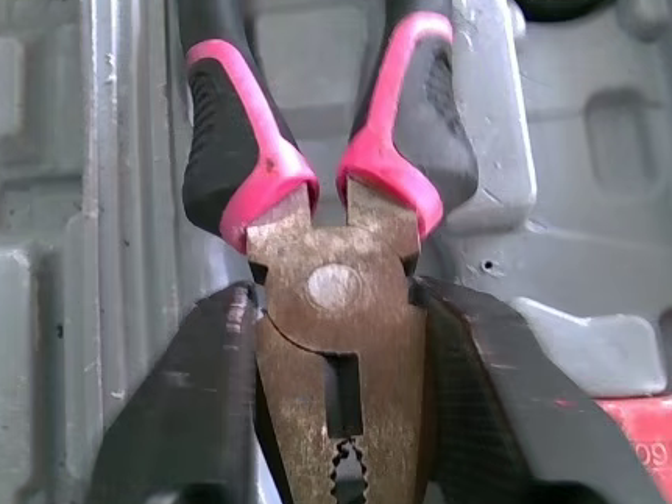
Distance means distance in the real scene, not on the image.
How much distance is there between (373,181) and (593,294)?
57mm

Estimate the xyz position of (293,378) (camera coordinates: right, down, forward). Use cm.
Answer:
(-0.6, 1.8, 8.7)

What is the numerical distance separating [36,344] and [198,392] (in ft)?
0.23

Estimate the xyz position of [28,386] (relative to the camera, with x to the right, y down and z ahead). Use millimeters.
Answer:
(-63, 27, 119)

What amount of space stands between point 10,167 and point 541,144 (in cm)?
11.9

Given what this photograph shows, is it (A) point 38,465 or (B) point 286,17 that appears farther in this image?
(B) point 286,17

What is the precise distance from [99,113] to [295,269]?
61 millimetres

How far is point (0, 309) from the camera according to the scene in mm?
120

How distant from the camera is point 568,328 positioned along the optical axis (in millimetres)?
119

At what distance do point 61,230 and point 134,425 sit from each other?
8.2cm

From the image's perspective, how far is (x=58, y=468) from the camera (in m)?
0.12

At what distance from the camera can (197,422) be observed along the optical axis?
0.210ft

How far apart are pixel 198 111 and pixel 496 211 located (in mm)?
62

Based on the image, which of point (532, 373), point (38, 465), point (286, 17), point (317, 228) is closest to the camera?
point (532, 373)

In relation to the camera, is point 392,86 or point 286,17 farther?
point 286,17

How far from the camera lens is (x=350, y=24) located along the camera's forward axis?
14.1cm

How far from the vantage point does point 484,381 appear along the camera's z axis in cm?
7.0

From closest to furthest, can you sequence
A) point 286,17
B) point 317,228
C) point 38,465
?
point 317,228
point 38,465
point 286,17

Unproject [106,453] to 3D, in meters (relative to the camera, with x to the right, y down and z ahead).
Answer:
(-0.024, 0.021, 0.061)

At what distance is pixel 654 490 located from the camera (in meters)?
0.06

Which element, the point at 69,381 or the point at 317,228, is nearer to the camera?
the point at 317,228

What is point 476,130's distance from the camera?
127mm

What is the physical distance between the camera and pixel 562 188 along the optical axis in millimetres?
132
